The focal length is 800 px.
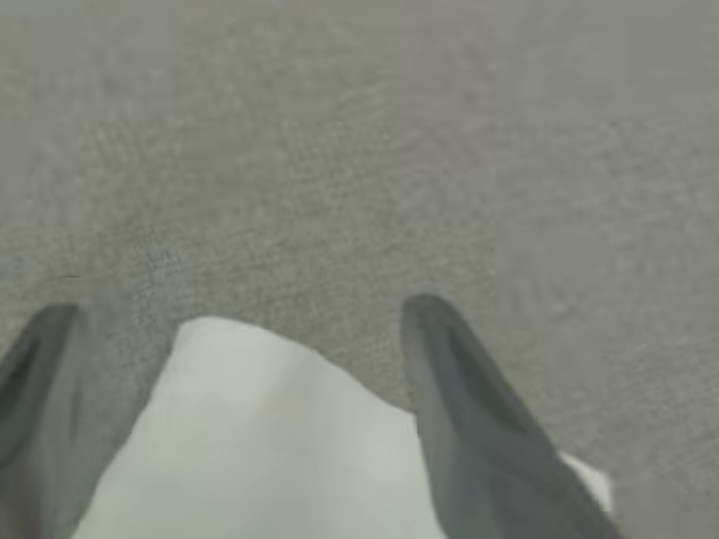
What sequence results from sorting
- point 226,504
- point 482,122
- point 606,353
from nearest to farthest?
point 226,504
point 606,353
point 482,122

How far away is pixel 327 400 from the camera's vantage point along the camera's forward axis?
0.172 meters

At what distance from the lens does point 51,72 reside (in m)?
0.212

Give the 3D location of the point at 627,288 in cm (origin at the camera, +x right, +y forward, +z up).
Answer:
(6.9, 21.6, -0.5)

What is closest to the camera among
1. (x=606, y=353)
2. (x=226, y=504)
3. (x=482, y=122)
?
(x=226, y=504)

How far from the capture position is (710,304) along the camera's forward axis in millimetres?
220

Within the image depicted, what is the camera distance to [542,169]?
22.9 centimetres

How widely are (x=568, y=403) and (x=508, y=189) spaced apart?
61mm

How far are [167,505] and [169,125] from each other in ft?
0.335

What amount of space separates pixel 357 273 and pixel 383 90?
2.44 inches

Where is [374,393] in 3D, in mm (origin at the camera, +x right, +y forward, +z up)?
(3, 185, -28)

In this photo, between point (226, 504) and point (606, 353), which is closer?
point (226, 504)

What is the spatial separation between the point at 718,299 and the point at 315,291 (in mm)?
109

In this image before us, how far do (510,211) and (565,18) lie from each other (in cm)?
8.4

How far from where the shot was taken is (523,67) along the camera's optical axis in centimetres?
24.9

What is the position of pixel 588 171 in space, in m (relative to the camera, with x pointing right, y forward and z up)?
(0.064, 0.233, 0.028)

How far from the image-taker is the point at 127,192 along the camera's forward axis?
19.7cm

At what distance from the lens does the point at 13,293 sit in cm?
17.8

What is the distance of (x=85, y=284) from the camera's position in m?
0.182

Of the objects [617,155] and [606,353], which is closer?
[606,353]

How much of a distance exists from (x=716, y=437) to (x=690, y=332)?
28 mm

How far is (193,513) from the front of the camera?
0.158 meters
